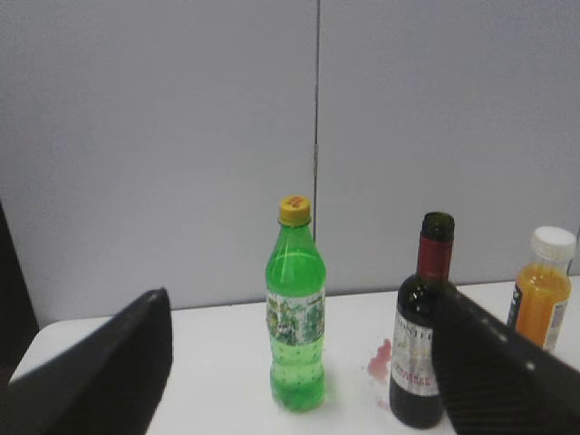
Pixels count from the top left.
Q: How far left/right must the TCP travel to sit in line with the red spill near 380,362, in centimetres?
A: It comes to 9.8 centimetres right.
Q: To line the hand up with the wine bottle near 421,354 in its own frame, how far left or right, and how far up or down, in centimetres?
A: Move 11.4 centimetres right and 19.9 centimetres down.
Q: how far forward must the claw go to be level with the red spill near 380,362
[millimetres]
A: 324 millimetres forward.
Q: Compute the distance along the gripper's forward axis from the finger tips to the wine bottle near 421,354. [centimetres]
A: 23.4 centimetres.
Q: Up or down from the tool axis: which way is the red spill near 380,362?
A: You'd move down.
